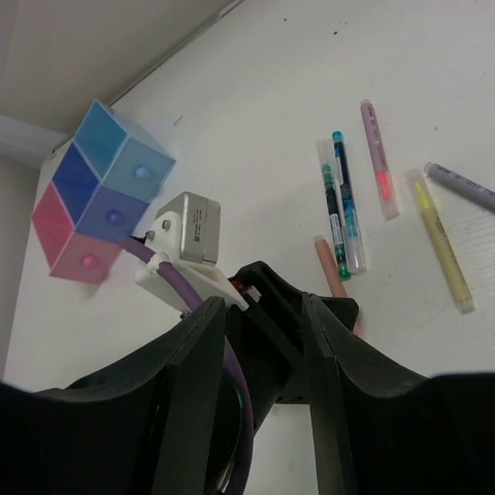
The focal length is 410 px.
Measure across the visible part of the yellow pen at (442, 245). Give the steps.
Actual size ~ 11.9 cm
Edge pixels: (413, 170), (468, 311)
Size in pixels = sqrt((468 - 413)**2 + (311 - 170)**2) = 151 px
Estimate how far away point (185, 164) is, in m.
0.548
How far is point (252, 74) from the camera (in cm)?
51.1
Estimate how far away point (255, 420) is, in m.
0.226
